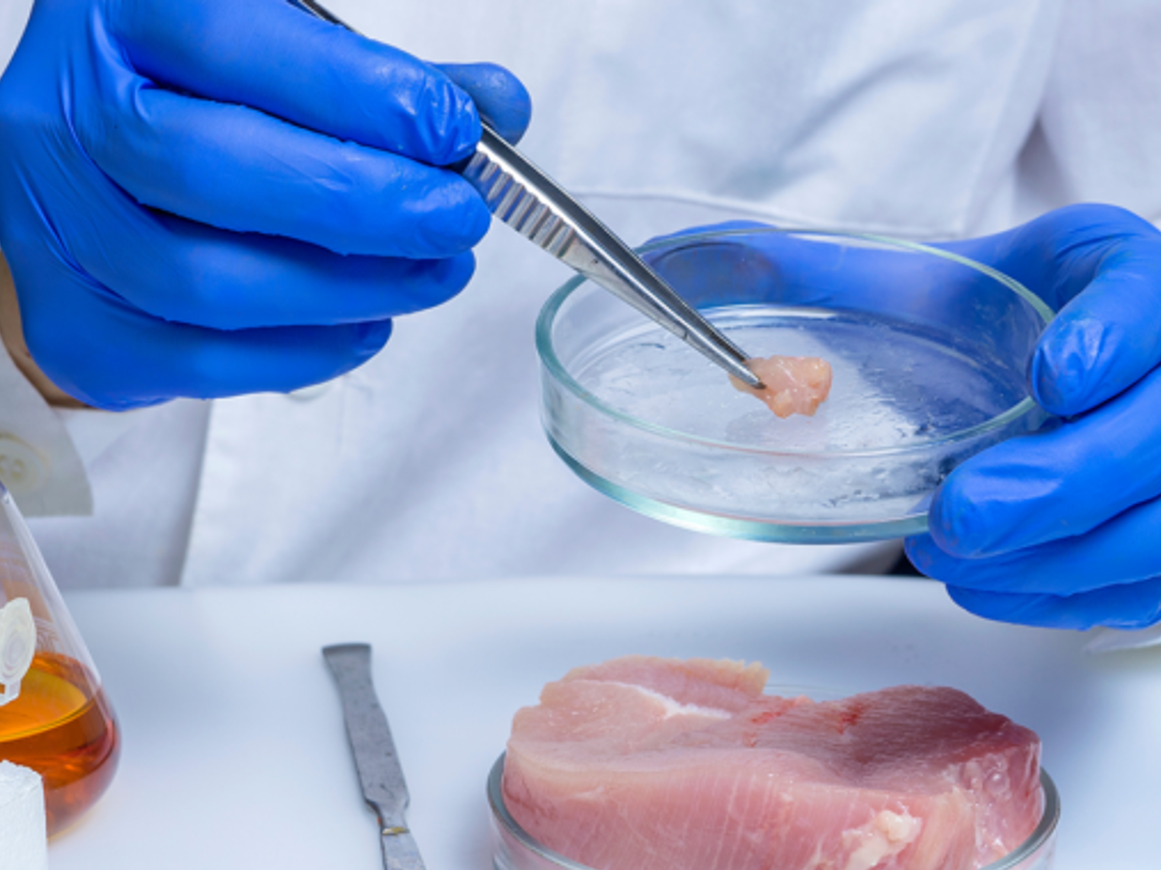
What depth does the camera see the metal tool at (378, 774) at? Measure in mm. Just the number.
509
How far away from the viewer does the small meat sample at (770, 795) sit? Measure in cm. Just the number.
44.2
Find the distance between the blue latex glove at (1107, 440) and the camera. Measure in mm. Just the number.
462
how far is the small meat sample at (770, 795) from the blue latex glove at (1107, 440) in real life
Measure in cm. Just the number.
11.2
